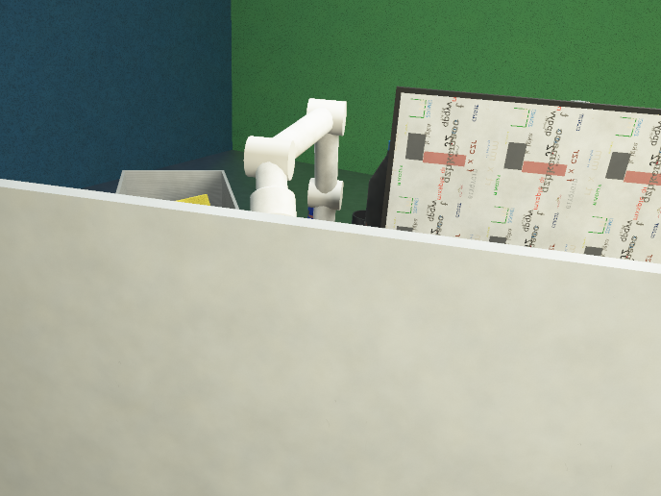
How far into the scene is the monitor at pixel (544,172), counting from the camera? about 863 mm
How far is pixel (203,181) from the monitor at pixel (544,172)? about 905 mm
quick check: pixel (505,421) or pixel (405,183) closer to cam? pixel (505,421)
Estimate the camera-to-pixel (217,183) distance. about 1444 mm
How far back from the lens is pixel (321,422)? about 465 mm
